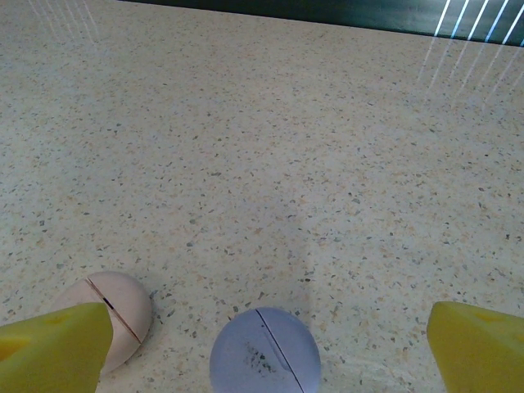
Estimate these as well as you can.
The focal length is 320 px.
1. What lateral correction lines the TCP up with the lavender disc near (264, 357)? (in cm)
left by 0.1 centimeters
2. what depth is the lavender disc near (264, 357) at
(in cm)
about 13.8 centimeters
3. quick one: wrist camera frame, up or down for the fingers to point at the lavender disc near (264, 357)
down
